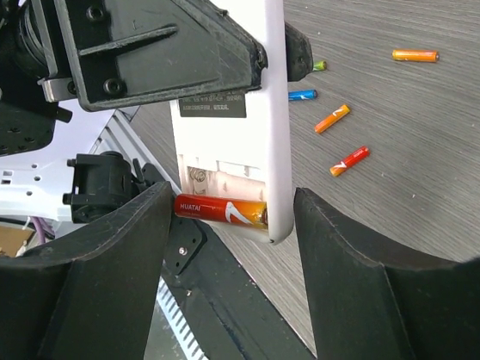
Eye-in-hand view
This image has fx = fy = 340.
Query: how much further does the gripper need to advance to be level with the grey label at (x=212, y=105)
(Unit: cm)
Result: About 0.9 centimeters.
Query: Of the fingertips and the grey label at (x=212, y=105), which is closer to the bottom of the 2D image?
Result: The fingertips.
